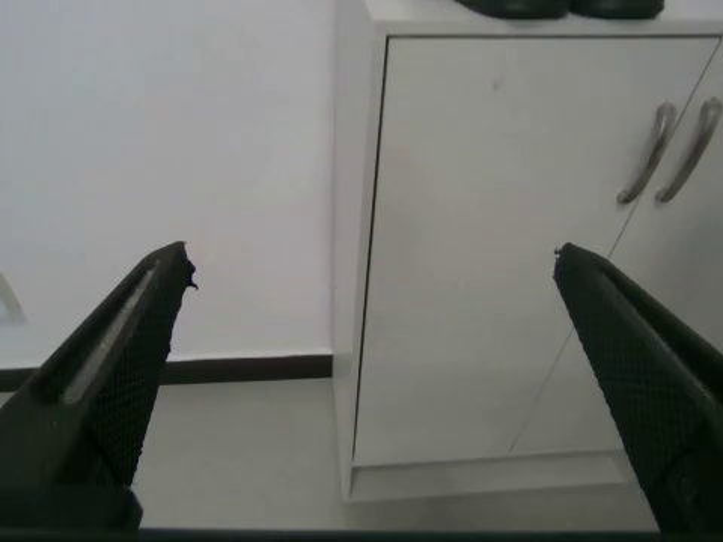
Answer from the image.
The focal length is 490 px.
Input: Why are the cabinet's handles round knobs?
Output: They aren't round knobs; they are curved, bar-shaped metallic handles.
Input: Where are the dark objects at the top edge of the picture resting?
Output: on top of the cabinet
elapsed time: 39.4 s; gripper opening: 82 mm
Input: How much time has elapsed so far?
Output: 39.4 s
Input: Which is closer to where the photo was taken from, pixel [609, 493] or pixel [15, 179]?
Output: pixel [15, 179]
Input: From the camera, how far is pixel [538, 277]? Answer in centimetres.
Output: 55.8 cm
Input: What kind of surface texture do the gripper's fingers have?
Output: The dark fingers have a fine, grid-like bumpy texture.
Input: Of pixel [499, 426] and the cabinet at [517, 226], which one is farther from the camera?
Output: pixel [499, 426]
